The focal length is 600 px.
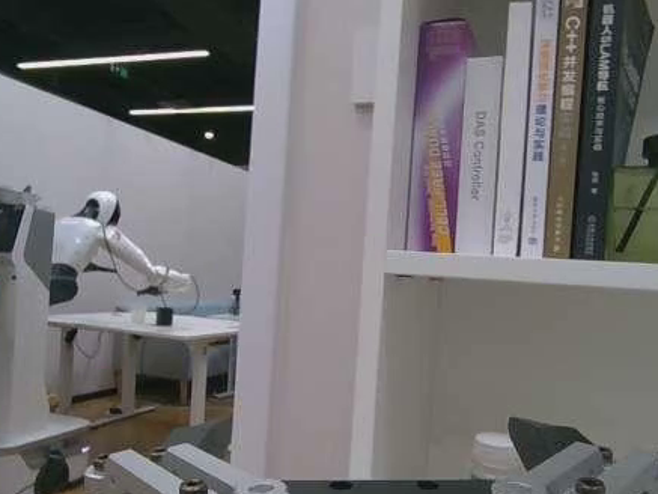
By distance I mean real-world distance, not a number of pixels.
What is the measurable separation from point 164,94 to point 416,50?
24.412 feet

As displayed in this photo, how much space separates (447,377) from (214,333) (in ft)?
8.756

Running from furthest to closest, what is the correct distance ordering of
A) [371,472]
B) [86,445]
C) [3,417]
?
1. [86,445]
2. [3,417]
3. [371,472]

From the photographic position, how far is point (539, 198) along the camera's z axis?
47.5cm

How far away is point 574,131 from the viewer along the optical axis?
1.541 ft

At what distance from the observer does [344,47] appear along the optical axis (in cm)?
76.7

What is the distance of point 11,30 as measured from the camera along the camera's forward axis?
23.617ft

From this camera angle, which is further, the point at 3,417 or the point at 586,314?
the point at 3,417

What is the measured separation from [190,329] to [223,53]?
4.337 metres

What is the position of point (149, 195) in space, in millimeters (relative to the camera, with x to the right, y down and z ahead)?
(-1515, -433, 5086)

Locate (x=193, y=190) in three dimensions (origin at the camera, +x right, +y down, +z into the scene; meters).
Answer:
(-1.266, -0.521, 5.624)

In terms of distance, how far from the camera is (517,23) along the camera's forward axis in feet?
1.615

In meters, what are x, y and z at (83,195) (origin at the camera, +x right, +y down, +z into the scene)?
(-1.818, -0.379, 4.455)

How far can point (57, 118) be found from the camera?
4.308m

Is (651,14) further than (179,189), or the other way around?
(179,189)

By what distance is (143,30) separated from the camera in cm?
695.0

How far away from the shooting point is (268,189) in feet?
2.542

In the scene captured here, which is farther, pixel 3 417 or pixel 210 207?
pixel 210 207

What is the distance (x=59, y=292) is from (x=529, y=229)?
2.660m

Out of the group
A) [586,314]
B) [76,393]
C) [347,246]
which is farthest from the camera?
[76,393]

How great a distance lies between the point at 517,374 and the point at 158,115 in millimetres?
7419

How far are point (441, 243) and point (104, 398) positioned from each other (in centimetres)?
440.5

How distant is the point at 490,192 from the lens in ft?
1.627
